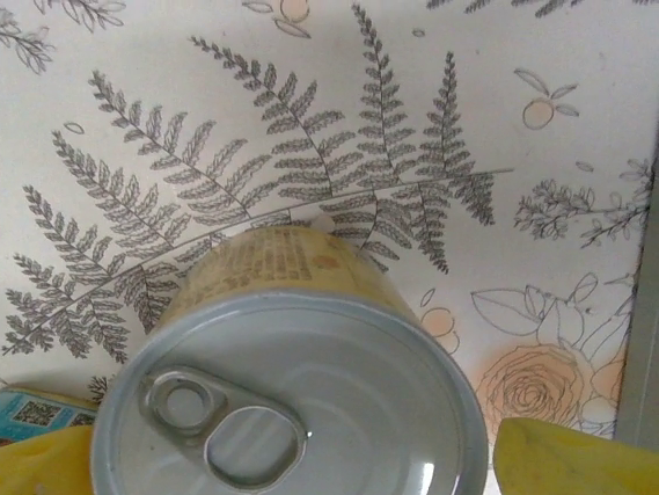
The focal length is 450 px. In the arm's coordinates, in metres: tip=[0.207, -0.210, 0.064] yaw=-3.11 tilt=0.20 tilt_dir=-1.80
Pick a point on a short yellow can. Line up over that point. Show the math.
Short yellow can: pixel (288, 430)
Where the gripper would land: (301, 444)
Error right in the picture ≈ -0.002 m
Error up in the picture ≈ 0.009 m
Picture right, in the arm's axes = (cos(yaw), sin(yaw)) = (cos(-3.11), sin(-3.11)) = (-1.000, -0.032)
Picture up, in the arm's axes = (-sin(yaw), cos(yaw)) = (0.032, -1.000)
Move = error right × picture right + error up × picture up = -0.002 × (-1.000, -0.032) + 0.009 × (0.032, -1.000) = (0.002, -0.009) m
New position = tip + move = (0.207, -0.210) + (0.002, -0.009) = (0.209, -0.219) m
Distance to move = √(0.002² + (-0.009)²) = 0.009 m
Lined up to begin with (within 0.02 m)? 0.009 < 0.02, so yes
